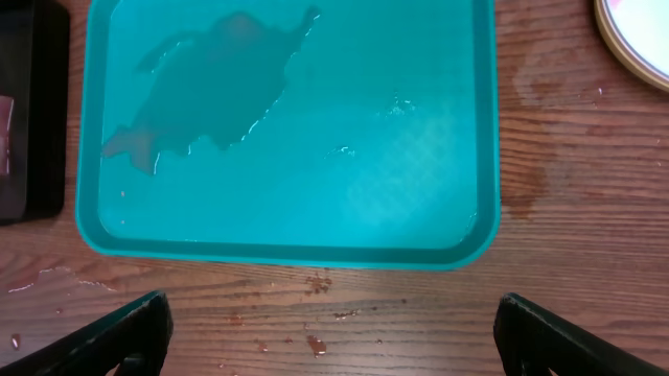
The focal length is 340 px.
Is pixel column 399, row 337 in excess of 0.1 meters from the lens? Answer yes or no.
yes

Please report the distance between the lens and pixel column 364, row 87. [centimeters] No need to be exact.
Its depth is about 31 centimeters.

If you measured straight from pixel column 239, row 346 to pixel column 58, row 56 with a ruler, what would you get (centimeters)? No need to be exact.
Straight line: 37 centimeters.

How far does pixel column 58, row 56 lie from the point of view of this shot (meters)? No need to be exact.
Roughly 0.38 meters from the viewpoint.

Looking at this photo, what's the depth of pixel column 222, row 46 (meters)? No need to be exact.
0.34 meters from the camera.

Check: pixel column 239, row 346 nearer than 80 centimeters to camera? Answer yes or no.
yes

